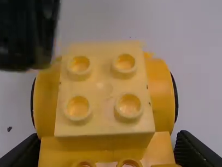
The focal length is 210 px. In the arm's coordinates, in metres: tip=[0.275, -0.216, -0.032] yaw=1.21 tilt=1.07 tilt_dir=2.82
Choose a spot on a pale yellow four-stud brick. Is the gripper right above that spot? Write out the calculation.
Pale yellow four-stud brick: at (104, 93)
Going straight down, the gripper lands at: (110, 144)
Offset right in the image ≈ 0.000 m
Offset up in the image ≈ 0.008 m
Image right, in the arm's axes = (cos(yaw), sin(yaw)) = (cos(1.21), sin(1.21)) = (0.353, 0.936)
Image up, in the arm's axes = (-sin(yaw), cos(yaw)) = (-0.936, 0.353)
Move = offset right × image right + offset up × image up = 0.000 × (0.353, 0.936) + 0.008 × (-0.936, 0.353) = (-0.007, 0.003) m
Target = tip + move = (0.275, -0.216) + (-0.007, 0.003) = (0.268, -0.213) m
Length of the move = √((-0.007)² + 0.003²) = 0.008 m
Lined up (within 0.02 m)? 0.008 < 0.02, so yes
